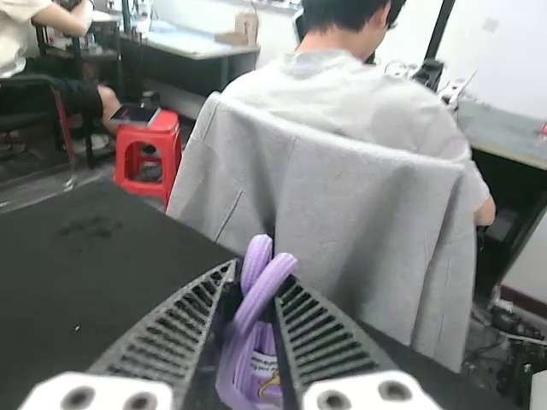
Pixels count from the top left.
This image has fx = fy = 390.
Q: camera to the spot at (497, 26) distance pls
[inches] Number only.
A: 71.5
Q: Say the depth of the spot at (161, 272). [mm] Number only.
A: 596
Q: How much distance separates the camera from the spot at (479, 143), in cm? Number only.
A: 151.5
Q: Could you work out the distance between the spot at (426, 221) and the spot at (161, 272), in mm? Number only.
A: 427
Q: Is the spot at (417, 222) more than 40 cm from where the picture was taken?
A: yes
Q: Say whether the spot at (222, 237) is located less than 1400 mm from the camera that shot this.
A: yes
